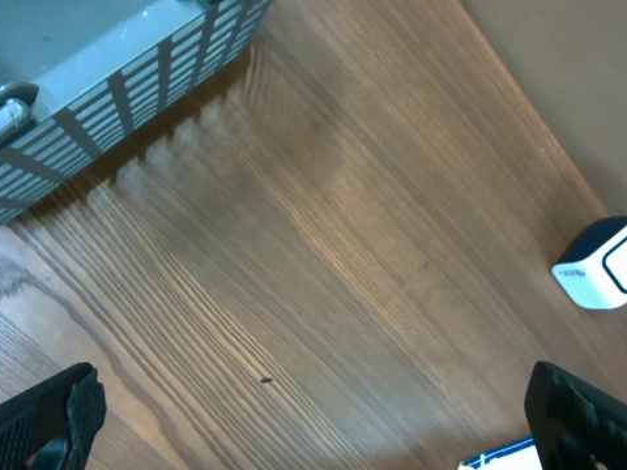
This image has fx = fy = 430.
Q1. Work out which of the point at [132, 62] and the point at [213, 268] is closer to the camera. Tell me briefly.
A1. Closer: the point at [132, 62]

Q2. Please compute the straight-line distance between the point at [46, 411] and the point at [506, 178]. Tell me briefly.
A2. I get 23.8 inches.

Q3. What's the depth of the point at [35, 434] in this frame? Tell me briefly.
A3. It's about 2.9 inches away.

